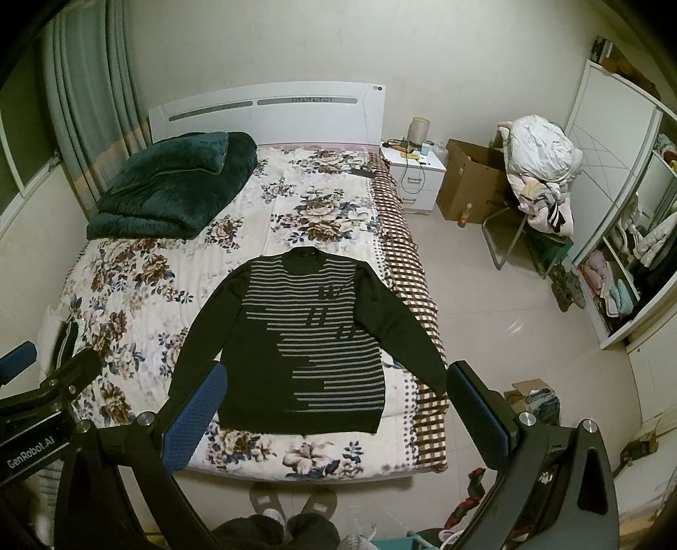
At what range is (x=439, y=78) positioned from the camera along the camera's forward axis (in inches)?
50.04

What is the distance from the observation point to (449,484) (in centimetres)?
81.1

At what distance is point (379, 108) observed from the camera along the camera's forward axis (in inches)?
57.48

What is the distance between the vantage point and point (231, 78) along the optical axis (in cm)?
120.3

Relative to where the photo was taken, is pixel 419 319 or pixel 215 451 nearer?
pixel 215 451

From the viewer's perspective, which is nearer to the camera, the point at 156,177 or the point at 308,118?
the point at 156,177

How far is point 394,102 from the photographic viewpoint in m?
1.451

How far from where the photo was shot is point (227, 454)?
1.754ft

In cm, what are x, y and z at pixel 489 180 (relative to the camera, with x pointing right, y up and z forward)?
(107.5, 74.4, 151.7)

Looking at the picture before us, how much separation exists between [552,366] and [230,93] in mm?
2779

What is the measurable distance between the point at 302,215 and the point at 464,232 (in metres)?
1.348

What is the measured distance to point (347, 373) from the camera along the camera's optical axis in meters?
0.675

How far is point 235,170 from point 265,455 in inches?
48.99

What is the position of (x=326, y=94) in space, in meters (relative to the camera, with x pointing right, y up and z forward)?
(-0.079, 1.246, 1.377)

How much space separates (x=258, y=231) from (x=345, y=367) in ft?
2.131

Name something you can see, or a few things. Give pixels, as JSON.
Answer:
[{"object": "open wardrobe", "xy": [626, 262]}]

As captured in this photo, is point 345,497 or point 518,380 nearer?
point 345,497

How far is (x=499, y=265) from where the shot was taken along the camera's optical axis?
160.3cm
